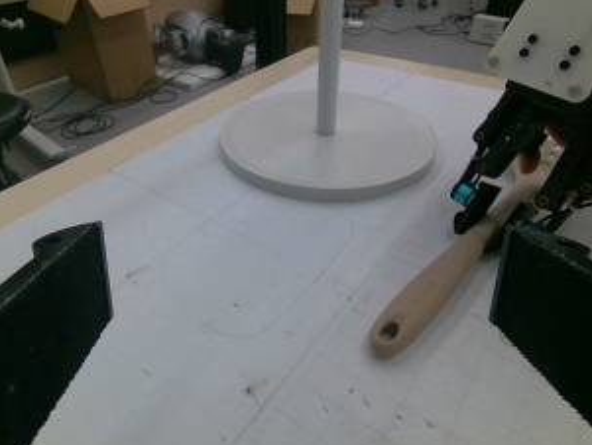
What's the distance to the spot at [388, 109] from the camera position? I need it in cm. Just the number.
47.3
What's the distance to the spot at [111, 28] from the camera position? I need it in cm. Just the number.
204.6
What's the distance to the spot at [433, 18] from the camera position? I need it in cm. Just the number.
397.0
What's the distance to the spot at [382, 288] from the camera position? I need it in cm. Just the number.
28.4
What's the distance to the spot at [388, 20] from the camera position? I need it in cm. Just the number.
393.7
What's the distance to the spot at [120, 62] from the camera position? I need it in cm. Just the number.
216.7
